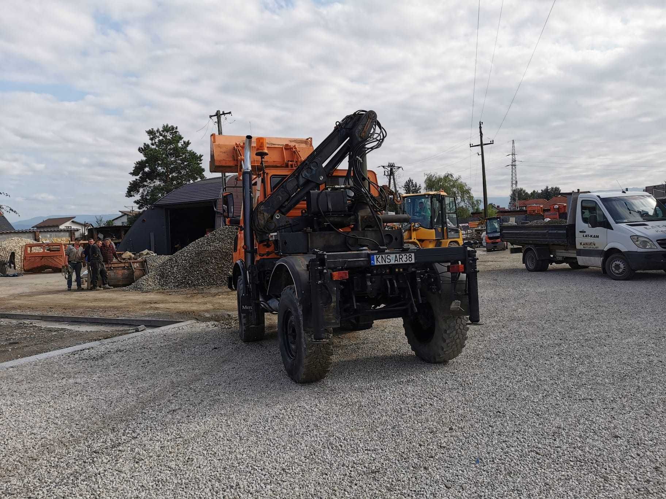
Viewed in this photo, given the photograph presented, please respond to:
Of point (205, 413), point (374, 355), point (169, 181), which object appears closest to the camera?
point (205, 413)

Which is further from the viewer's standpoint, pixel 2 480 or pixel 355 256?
pixel 355 256

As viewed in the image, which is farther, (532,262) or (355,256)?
(532,262)

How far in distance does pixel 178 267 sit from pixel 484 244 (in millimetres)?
22735

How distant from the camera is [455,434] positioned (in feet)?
12.4

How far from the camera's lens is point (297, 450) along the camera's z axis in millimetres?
3631

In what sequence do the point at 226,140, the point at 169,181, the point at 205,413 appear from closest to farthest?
the point at 205,413 < the point at 226,140 < the point at 169,181

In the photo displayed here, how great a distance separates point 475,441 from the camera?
362 centimetres

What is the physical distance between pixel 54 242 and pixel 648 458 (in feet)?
111

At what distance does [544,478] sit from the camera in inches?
121

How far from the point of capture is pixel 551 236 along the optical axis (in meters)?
14.3

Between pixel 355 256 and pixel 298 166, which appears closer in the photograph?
pixel 355 256

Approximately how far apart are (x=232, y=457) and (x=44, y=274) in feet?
92.8

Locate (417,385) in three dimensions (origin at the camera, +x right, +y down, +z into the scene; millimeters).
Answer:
(851, 1372, 4977)

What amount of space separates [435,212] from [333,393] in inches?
482

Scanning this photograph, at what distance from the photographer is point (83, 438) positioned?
402cm

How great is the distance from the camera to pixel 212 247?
17.3 meters

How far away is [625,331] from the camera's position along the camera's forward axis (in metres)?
6.84

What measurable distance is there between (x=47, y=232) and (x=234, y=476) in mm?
56457

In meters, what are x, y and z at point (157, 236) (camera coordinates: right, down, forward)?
(-10.45, -0.75, 29.53)

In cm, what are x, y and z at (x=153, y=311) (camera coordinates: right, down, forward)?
(-430, 149, 1181)

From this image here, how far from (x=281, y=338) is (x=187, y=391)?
113 centimetres

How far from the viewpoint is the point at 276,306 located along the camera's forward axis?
6.10 meters
